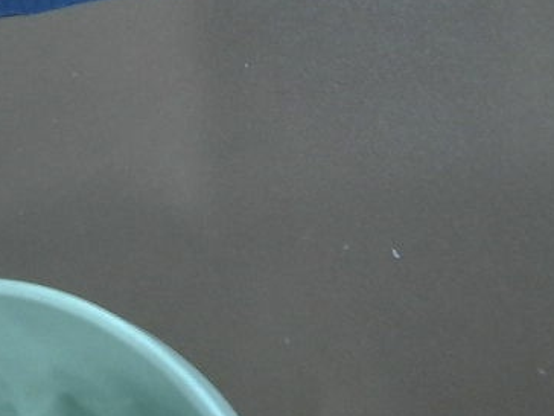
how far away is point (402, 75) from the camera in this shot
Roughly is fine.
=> about 21 centimeters
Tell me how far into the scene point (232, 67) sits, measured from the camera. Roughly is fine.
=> about 22 centimeters
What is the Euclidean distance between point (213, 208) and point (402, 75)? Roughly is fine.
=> about 7 centimeters
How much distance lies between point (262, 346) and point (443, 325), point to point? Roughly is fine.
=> about 5 centimeters
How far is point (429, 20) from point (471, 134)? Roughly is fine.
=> about 4 centimeters
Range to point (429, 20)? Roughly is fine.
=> about 21 centimeters
